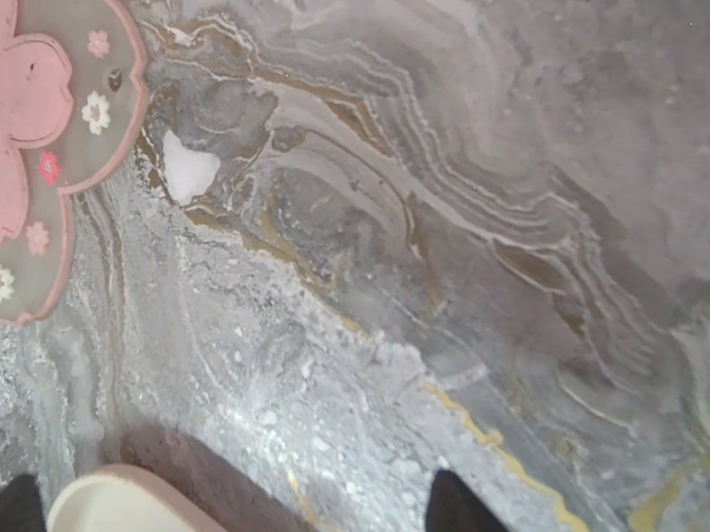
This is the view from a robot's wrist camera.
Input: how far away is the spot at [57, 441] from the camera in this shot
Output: 18.3 centimetres.
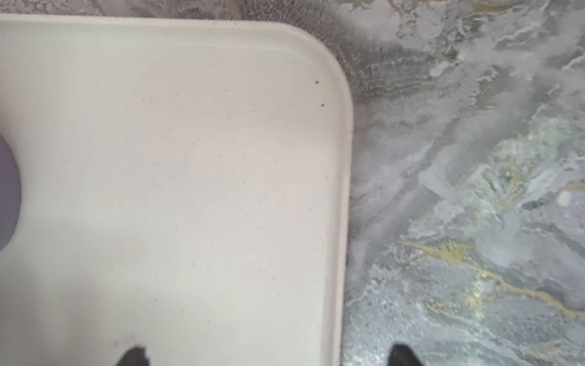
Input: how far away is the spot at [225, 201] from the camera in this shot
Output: 20.7 centimetres.
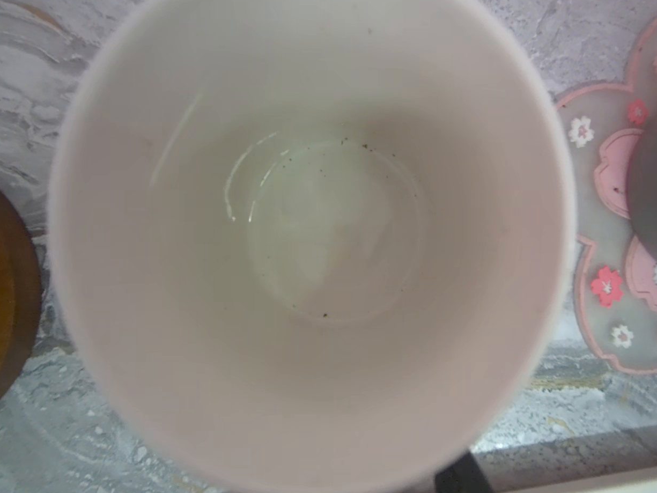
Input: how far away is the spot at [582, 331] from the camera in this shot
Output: 14.4 centimetres.
